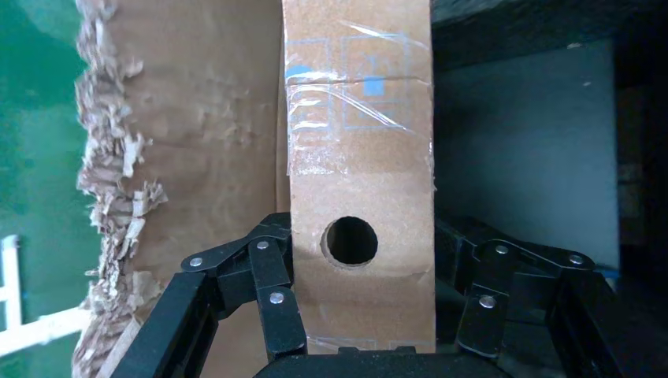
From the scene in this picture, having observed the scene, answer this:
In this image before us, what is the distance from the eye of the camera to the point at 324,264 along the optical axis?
12.5 centimetres

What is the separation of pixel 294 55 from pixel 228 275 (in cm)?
7.9

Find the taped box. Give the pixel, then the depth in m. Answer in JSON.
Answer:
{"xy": [358, 150], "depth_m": 0.121}

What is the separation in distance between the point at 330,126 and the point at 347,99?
11mm

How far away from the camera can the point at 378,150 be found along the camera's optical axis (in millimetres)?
120

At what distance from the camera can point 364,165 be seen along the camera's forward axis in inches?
4.77

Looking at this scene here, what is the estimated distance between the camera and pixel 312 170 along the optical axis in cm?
12.4

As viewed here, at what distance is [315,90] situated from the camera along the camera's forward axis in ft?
0.400

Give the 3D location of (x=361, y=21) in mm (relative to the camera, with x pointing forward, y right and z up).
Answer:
(118, 9, 60)

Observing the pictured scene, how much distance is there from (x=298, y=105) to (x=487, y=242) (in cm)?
8.3

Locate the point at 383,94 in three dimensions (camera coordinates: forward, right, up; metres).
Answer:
(0.118, 0.017, 0.034)

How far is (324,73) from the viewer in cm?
12.1

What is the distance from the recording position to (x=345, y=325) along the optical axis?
12.5cm

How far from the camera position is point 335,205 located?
0.405 ft

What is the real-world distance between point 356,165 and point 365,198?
12 millimetres
